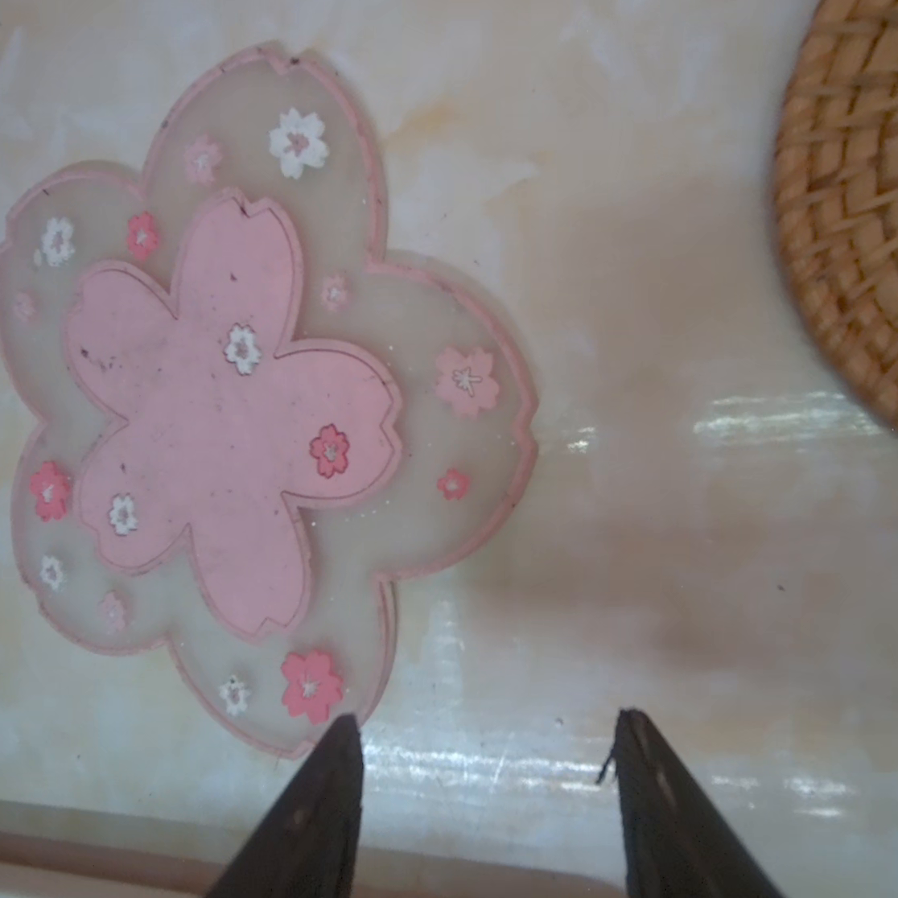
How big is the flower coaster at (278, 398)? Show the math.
Physical size ~ 14.1 cm
Opposite edges: (71, 167), (393, 650)
Size in the image = sqrt((393 - 71)**2 + (650 - 167)**2) = 580 px
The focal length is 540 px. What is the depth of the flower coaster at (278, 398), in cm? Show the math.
Distance from the camera = focal length * physical size / size in the image = 540 * 14.1 / 580 = 13.1 cm
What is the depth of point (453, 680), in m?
0.124
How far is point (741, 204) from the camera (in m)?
0.100
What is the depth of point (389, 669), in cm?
12.9
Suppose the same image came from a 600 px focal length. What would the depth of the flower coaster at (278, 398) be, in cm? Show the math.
Distance from the camera = focal length * physical size / size in the image = 600 * 14.1 / 580 = 14.6 cm
